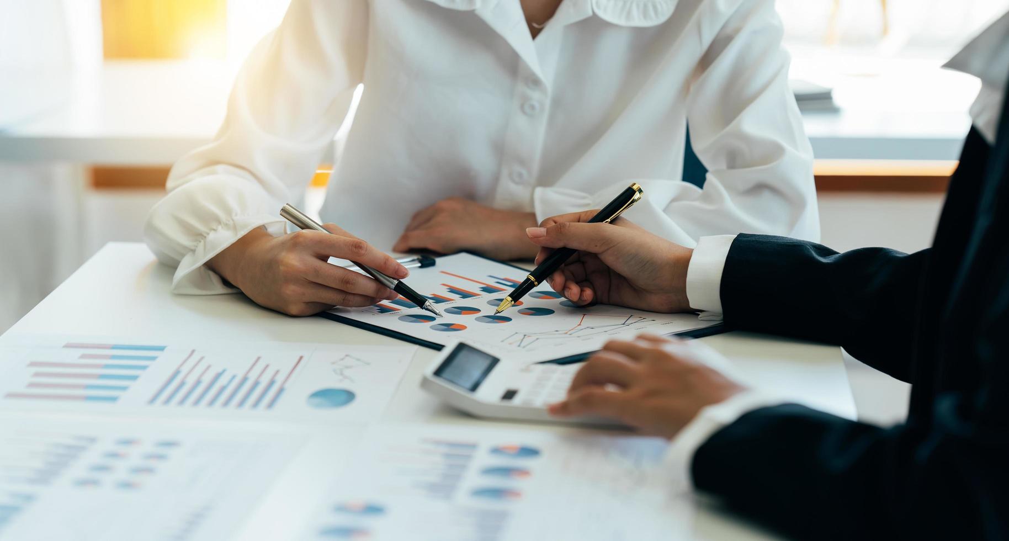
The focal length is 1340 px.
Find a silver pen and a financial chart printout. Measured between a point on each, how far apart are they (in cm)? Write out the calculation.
Silver pen: at (375, 275), depth: about 91.9 cm
Financial chart printout: at (516, 323), depth: about 90.2 cm
Difference across the image: about 10.1 cm
Depth difference = 91.9 - 90.2 = 1.7 cm
Straight-line distance = sqrt(difference across the image^2 + depth difference^2) = sqrt(10.1^2 + 1.7^2) = 10.2 cm
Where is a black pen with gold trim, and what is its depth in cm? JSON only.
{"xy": [568, 253], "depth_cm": 93.8}
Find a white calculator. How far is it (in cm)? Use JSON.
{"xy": [502, 385], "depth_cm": 78.3}
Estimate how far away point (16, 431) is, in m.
0.748
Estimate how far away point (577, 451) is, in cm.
72.8
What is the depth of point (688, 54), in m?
1.119
